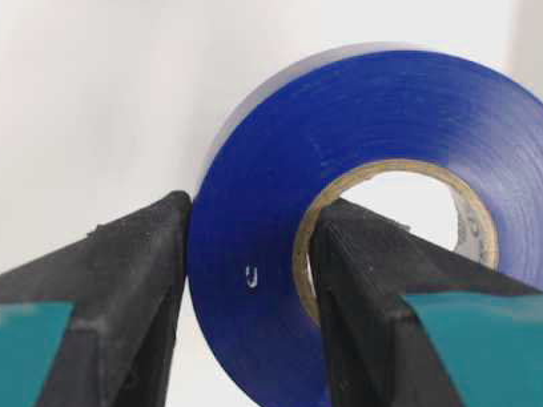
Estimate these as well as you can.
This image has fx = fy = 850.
**Could you work out the distance between the surface at (189, 399) and the surface at (103, 270), in mm? Format: JSON**
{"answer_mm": 138}

**Is the surface at (79, 154) located more distant from the camera compared to the surface at (103, 270)? Format: JSON**
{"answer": true}

**Which sits closer to the camera, the surface at (257, 201) or the surface at (189, 399), in this frame? Format: JSON**
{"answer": "surface at (257, 201)"}

**Tell me whether the surface at (465, 68) is closer to the camera than the surface at (12, 289). Format: JSON**
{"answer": false}

**Depth reading at the surface at (450, 365), in mm? Format: JSON**
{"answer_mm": 79}

**Now find how far the surface at (465, 68) is from the surface at (12, 289). (in mm) Format: JSON**
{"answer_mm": 74}

**Can you estimate how far the surface at (257, 201) is from the surface at (450, 365), in mm? Format: JSON**
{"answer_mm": 59}

